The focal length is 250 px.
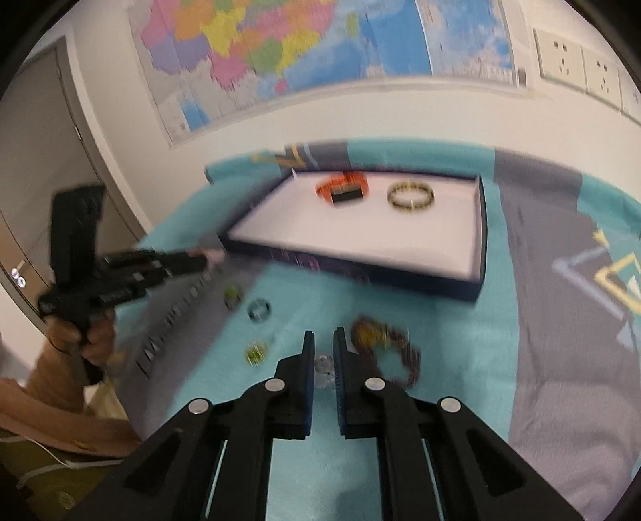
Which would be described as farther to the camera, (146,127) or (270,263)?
(146,127)

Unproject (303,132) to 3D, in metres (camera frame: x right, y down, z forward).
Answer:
(-0.037, -0.287, 0.425)

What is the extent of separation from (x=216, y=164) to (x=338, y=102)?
0.38 meters

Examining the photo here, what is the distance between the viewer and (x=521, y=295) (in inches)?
6.32

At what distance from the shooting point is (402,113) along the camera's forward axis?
31.7cm

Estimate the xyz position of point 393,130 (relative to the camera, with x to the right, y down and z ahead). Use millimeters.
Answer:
(119, -247, 347)

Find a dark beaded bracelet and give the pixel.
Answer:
(386, 344)

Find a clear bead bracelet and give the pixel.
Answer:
(324, 367)

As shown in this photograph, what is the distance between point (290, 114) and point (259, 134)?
0.333ft

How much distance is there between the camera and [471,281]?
0.15 m

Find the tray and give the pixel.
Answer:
[478,249]

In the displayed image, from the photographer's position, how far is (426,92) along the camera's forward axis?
0.890 ft

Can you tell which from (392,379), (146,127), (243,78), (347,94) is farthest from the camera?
(146,127)

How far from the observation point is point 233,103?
425mm

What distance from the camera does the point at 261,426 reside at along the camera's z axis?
0.188ft

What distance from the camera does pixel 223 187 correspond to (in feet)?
1.72

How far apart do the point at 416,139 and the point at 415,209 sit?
0.17 metres

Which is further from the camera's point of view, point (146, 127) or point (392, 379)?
point (146, 127)

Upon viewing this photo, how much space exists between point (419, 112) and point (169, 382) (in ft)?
1.59

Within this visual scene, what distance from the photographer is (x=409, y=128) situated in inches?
13.01
